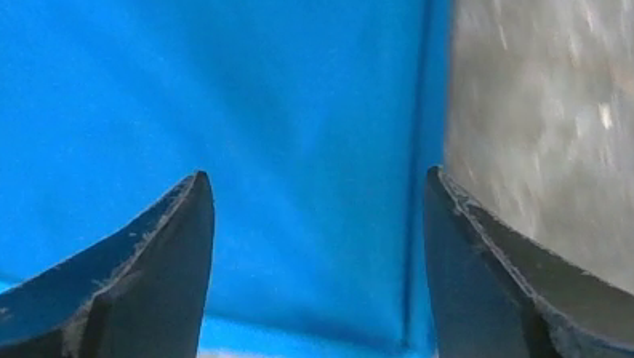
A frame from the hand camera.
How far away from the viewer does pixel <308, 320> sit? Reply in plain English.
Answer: From the viewpoint of this photo, pixel <308, 320> is 0.213 m away.
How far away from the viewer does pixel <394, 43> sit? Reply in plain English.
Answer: From the viewpoint of this photo, pixel <394, 43> is 0.192 m away.
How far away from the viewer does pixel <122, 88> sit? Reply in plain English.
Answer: From the viewpoint of this photo, pixel <122, 88> is 0.206 m away.
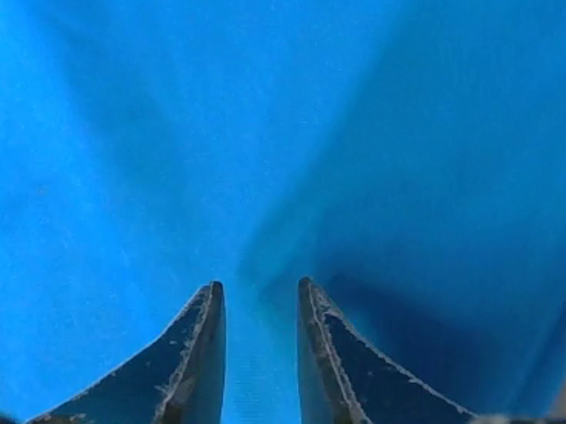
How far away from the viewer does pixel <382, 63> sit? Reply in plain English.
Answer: From the viewpoint of this photo, pixel <382, 63> is 0.138 m away.
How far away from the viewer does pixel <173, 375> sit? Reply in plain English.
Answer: From the viewpoint of this photo, pixel <173, 375> is 0.091 m away.
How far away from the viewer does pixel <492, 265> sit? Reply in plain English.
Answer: From the viewpoint of this photo, pixel <492, 265> is 0.133 m away.
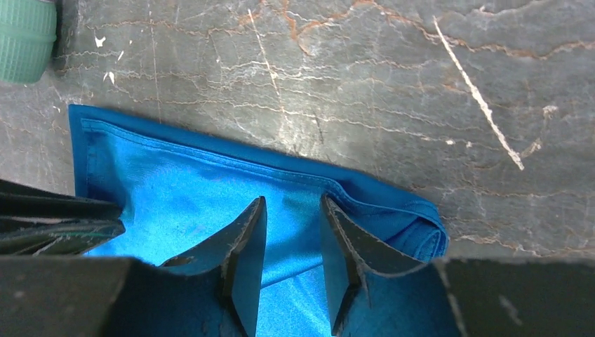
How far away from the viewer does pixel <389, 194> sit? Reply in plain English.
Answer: From the viewpoint of this photo, pixel <389, 194> is 0.139 m away.
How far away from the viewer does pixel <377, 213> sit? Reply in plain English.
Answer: From the viewpoint of this photo, pixel <377, 213> is 0.141 m away.
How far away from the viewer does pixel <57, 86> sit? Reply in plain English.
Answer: From the viewpoint of this photo, pixel <57, 86> is 0.235 m away.
